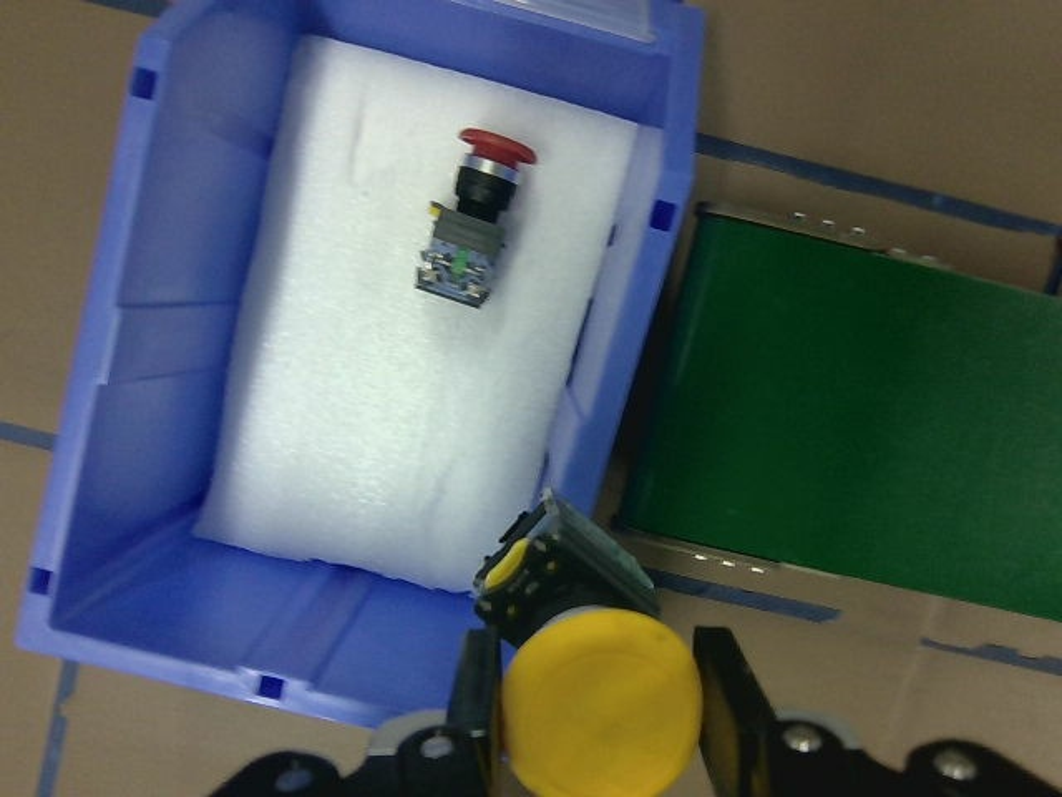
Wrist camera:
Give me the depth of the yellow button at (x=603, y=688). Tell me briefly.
It's about 13.8 cm away.
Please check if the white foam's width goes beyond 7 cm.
yes
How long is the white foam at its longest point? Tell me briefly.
Maybe 25.1 cm.
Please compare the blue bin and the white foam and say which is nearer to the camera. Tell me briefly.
The blue bin.
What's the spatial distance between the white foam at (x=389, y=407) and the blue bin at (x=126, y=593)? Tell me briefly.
14.1 cm
